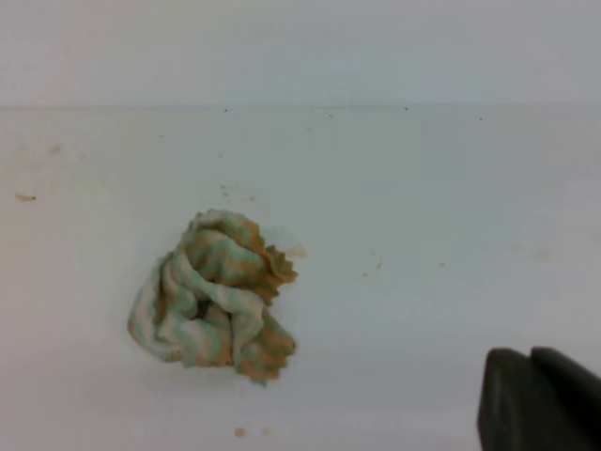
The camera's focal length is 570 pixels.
The camera is separated from the spot at pixel x=464, y=327 by 0.351 m.
From the spot at pixel x=544, y=129 to the rag at x=214, y=296 it is 0.381 m.
The rag at x=214, y=296 sits 0.323 m from the camera.
The distance of the spot at pixel x=456, y=147 from the spot at pixel x=368, y=42 is about 0.128 m.
The distance from the camera to the spot at pixel x=544, y=129 is 0.541 m.
The camera is separated from the spot at pixel x=456, y=147 by 0.509 m.
The estimated depth of the spot at pixel x=316, y=209 from the camera is 0.438 m.
